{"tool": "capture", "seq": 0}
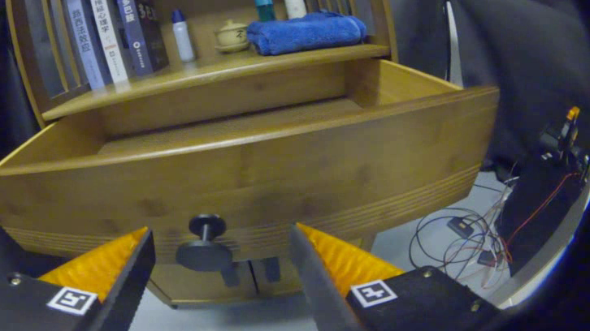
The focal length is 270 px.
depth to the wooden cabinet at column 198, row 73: 12.3 inches.
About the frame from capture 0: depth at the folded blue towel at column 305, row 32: 13.5 inches.
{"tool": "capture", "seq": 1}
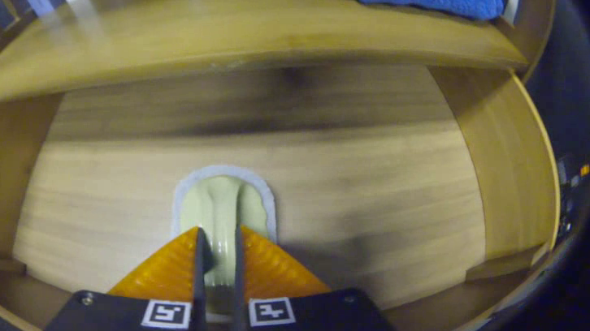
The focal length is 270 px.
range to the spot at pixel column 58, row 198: 7.6 inches.
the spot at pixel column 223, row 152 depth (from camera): 9.4 inches.
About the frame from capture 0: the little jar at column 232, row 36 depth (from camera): 18.7 inches.
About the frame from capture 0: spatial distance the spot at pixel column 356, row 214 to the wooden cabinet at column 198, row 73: 10.8 inches.
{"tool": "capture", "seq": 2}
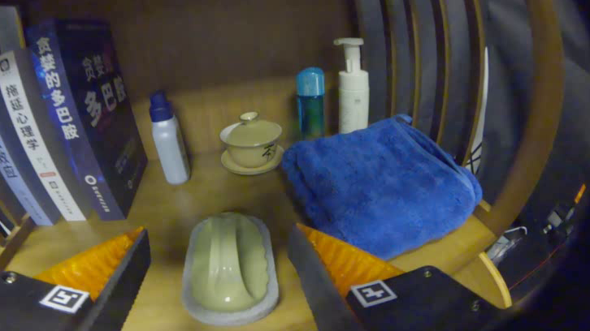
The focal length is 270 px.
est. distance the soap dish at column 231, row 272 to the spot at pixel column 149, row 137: 12.5 inches.
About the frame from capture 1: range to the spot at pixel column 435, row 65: 6.1 inches.
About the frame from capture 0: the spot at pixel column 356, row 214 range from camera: 7.4 inches.
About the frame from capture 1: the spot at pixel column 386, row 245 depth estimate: 8.3 inches.
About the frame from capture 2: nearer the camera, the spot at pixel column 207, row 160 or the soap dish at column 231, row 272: The soap dish at column 231, row 272.
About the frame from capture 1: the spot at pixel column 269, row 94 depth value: 10.9 inches.
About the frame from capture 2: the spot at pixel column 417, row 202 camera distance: 8.6 inches.
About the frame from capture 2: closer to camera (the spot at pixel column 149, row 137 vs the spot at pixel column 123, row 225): The spot at pixel column 123, row 225.
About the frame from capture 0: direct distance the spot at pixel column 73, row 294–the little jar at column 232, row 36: 21.9 inches.
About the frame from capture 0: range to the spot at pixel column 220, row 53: 21.8 inches.
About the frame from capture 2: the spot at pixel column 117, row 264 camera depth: 3.6 inches.
